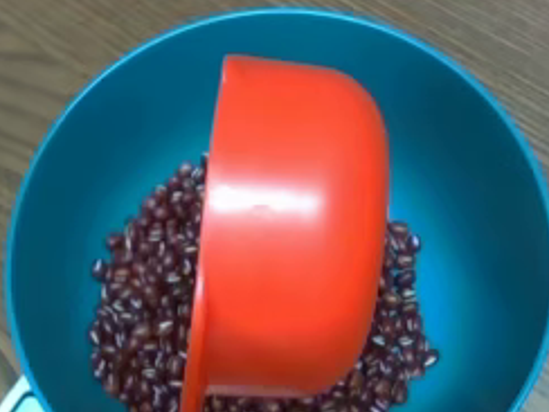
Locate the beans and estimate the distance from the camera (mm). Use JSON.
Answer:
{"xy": [142, 309], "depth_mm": 259}

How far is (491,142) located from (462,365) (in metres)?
0.074

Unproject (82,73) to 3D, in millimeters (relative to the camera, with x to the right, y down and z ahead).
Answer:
(-97, -66, 368)

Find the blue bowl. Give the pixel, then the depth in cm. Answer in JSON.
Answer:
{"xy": [505, 266], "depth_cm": 24.2}

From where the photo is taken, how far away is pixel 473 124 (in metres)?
0.245

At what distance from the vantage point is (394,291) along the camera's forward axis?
27.5 centimetres

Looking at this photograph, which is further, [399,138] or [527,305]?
[399,138]

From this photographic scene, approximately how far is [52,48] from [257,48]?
15.7 centimetres

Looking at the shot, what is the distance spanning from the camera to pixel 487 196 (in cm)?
25.0

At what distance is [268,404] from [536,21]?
0.238 m

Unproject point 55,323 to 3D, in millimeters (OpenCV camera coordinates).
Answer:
(-73, 39, 235)

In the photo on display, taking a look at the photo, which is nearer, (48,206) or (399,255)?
(48,206)

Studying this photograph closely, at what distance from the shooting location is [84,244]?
263 mm

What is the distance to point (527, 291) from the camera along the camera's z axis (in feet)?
0.744

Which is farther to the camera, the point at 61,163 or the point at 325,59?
the point at 325,59

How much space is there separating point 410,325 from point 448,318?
0.014 m

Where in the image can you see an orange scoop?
(291, 219)

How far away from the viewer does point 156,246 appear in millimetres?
271

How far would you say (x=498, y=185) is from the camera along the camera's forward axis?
0.243m

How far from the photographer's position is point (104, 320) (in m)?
0.256
